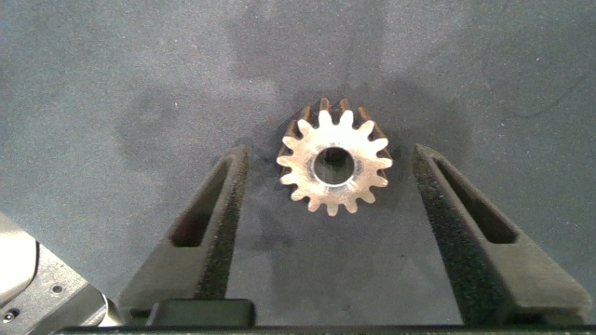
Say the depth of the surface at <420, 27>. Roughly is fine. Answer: 11 centimetres.
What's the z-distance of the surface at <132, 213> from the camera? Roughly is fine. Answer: 16 centimetres.
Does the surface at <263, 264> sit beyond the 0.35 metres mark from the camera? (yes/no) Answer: No.
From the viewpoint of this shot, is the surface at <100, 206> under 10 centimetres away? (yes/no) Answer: No.
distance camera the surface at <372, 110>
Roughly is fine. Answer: 13 centimetres.
